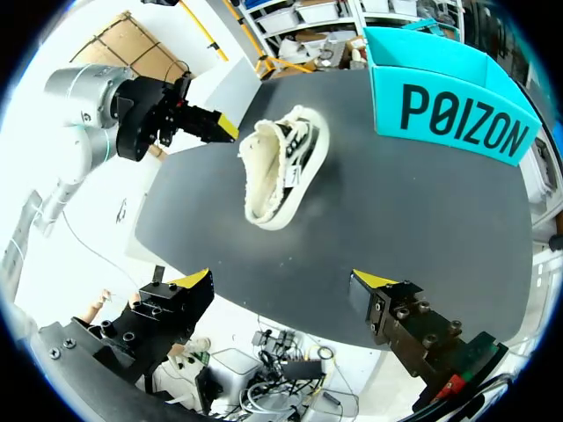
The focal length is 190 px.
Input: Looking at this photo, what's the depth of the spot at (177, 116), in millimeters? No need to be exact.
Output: 190 millimeters
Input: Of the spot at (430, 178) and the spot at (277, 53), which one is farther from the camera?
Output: The spot at (277, 53)
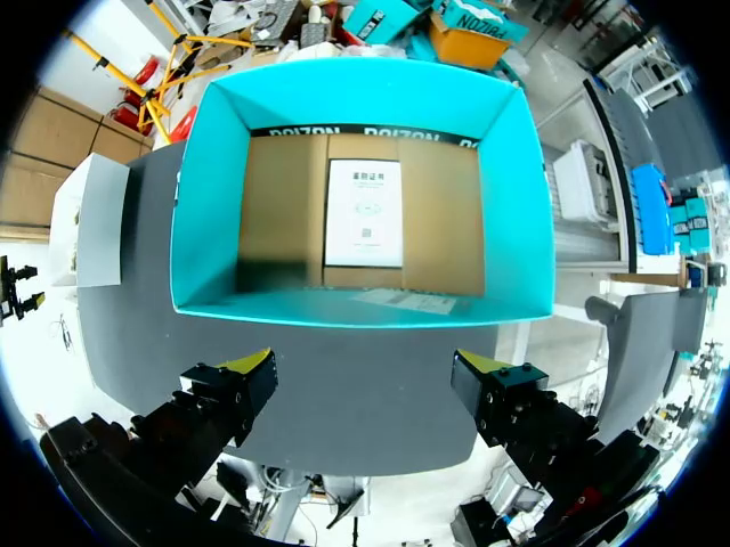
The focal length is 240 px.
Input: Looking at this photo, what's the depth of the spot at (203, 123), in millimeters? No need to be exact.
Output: 203 millimeters
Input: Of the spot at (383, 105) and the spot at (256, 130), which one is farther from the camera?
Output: The spot at (256, 130)
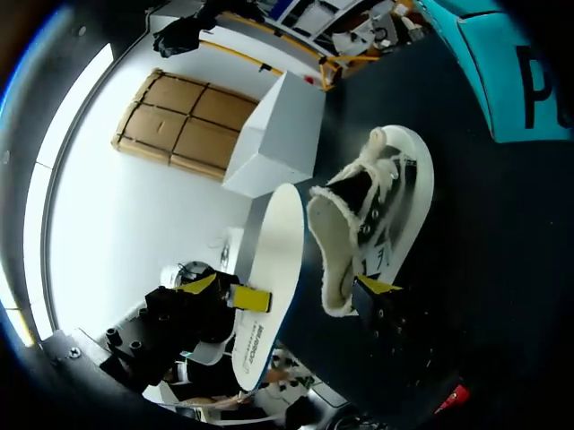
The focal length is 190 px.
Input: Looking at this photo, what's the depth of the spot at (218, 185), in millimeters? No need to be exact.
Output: 1455 millimeters
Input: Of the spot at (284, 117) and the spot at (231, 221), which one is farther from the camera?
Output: The spot at (231, 221)
